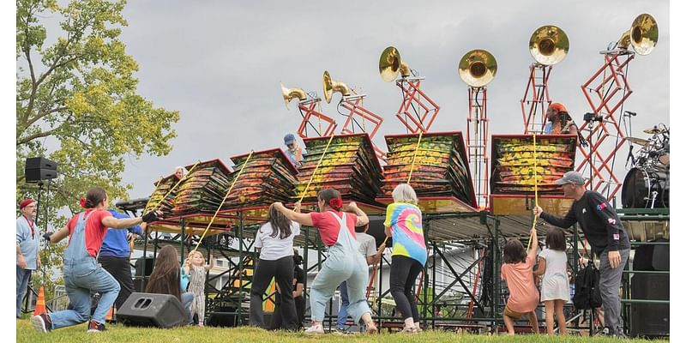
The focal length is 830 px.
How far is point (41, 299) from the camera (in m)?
10.88
